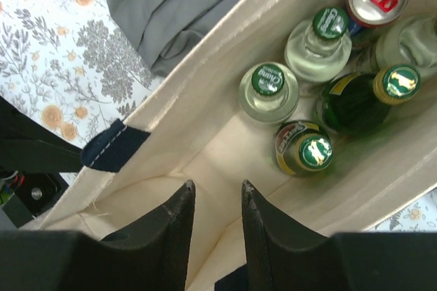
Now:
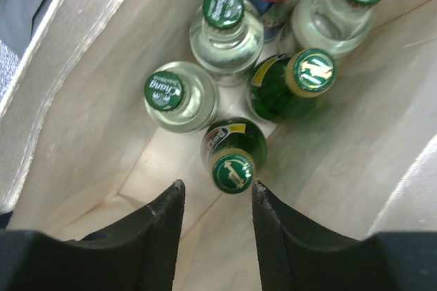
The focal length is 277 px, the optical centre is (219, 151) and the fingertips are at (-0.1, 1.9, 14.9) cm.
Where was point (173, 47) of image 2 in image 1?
[270, 51]
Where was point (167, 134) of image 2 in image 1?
[238, 127]
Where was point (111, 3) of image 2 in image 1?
[270, 1]
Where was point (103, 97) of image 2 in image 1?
[219, 74]
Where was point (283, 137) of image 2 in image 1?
[342, 147]
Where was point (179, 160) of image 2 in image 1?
[242, 152]
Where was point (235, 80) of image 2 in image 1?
[309, 90]
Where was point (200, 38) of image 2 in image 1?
[299, 46]
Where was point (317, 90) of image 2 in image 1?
[400, 98]
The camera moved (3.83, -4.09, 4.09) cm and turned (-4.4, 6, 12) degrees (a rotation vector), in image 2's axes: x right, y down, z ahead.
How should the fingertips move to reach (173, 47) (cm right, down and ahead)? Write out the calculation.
In image 1: (270, 51)
Lens distortion: small
With the camera's turn undone = (270, 51) rotated by (4.4, -6, -12) degrees = (217, 22)
Disparity in x = 217 - 173 = 44 px
Pixels from centre = 217 - 219 = -2 px
Depth = (focal length * move right - pixels from centre * move ahead) / disparity = (277 * 3.83 - (-2) * 4.09) / 44 = (1060.91 - (-8.18)) / 44 = 1069.09 / 44 = 24.3 cm
Right of the camera = (x - centre x) * depth / focal length = (173 - 219) * 24.3 / 277 = -4.0 cm
Down from the camera = (y - centre y) * depth / focal length = (47 - 151) * 24.3 / 277 = -9.1 cm
From the fingertips = (right, down, depth) - fingertips = (-4.0, -9.1, 24.3) - (-0.1, 1.9, 14.9) = (-3.9, -11.0, 9.4) cm
Would closing now pinch that exact spot? no
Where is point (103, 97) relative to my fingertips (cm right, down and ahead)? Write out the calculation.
In image 1: (219, 74)
Lens distortion: small
With the camera's turn undone = (219, 74) rotated by (4.4, -6, -12) degrees = (171, 55)
Disparity in x = 171 - 103 = 68 px
Pixels from centre = 171 - 219 = -48 px
Depth = (focal length * move right - pixels from centre * move ahead) / disparity = (277 * 3.83 - (-48) * 4.09) / 68 = (1060.91 - (-196.32)) / 68 = 1257.23 / 68 = 18.5 cm
Right of the camera = (x - centre x) * depth / focal length = (103 - 219) * 18.5 / 277 = -7.7 cm
Down from the camera = (y - centre y) * depth / focal length = (97 - 151) * 18.5 / 277 = -3.6 cm
From the fingertips = (right, down, depth) - fingertips = (-7.7, -3.6, 18.5) - (-0.1, 1.9, 14.9) = (-7.6, -5.5, 3.6) cm
Would closing now pinch that exact spot? no
